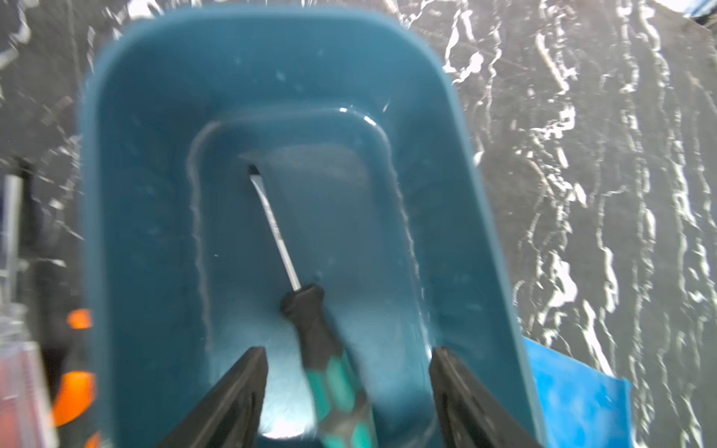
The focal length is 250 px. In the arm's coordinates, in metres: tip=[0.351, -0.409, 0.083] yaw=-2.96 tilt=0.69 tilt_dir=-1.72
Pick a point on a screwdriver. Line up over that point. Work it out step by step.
Screwdriver: at (314, 322)
Going straight down, the gripper lands at: (327, 328)
Gap right in the picture ≈ -0.008 m
Gap up in the picture ≈ 0.003 m
Picture right, in the arm's axes = (cos(yaw), sin(yaw)) = (cos(-2.96), sin(-2.96)) = (-0.984, -0.181)
Picture up, in the arm's axes = (-sin(yaw), cos(yaw)) = (0.181, -0.984)
Move = gap right · picture right + gap up · picture up = -0.008 · (-0.984, -0.181) + 0.003 · (0.181, -0.984) = (0.008, -0.002) m
New position = tip + move = (0.351, -0.409) + (0.008, -0.002) = (0.359, -0.411) m
Length of the move = √(0.008² + (-0.002)²) = 0.008 m
Lined up to begin with (within 0.02 m)? 0.008 < 0.02, so yes
